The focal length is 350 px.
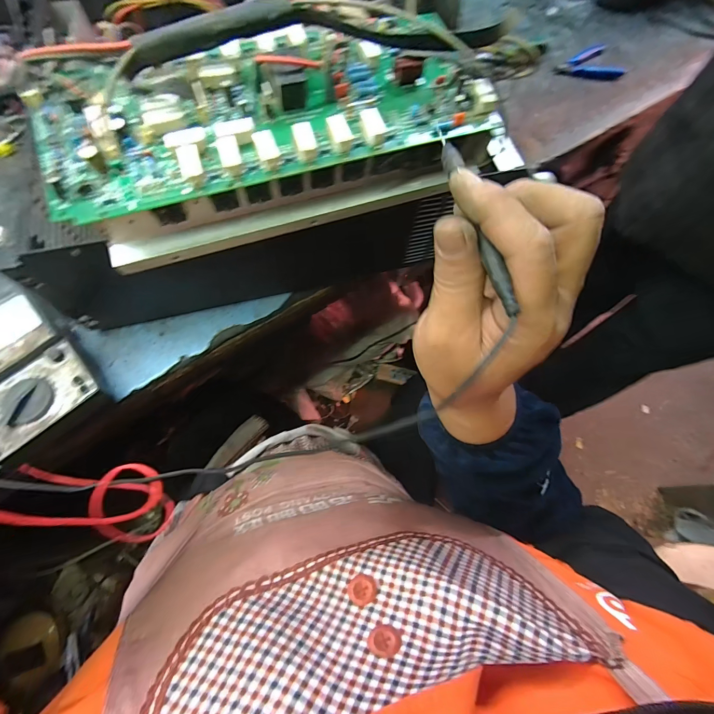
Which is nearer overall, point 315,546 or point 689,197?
point 315,546

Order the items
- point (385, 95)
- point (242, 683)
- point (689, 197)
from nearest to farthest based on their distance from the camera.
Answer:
point (242, 683), point (385, 95), point (689, 197)

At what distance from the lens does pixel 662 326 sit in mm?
582

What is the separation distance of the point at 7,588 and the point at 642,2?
1.974 metres

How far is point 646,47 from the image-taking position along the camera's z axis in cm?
67.0

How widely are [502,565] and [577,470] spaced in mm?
1173

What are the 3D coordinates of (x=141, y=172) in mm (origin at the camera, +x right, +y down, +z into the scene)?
(-138, -119, 224)

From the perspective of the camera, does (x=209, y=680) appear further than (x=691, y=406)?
No

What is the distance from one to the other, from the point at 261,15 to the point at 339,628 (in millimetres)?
380

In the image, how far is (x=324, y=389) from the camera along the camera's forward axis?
1.224 meters

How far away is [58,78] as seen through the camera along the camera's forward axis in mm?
225

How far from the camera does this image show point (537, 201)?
15.9cm

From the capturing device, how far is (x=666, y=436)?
1.241m

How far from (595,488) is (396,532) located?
1.258 m

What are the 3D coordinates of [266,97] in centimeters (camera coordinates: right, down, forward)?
(-6.0, -17.2, 23.1)

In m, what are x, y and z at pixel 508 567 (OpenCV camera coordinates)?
(0.103, 0.143, 0.236)

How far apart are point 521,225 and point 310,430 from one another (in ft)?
1.478

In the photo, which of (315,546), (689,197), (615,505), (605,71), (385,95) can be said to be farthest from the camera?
(615,505)

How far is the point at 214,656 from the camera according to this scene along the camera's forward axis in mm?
171

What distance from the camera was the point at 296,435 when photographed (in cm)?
53.0

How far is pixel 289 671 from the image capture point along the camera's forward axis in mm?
159

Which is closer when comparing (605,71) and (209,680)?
(209,680)

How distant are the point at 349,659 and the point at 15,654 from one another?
3.829 ft
